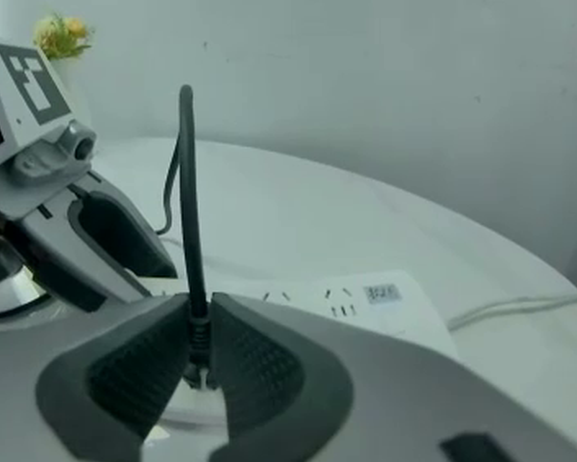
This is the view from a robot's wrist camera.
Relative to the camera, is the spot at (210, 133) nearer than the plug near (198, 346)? no
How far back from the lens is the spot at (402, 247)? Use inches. about 11.1 in
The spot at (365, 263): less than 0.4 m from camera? yes
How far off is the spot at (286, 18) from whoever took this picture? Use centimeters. about 34.4 cm
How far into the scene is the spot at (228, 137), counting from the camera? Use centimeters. about 52.3 cm
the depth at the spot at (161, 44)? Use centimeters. about 42.8 cm
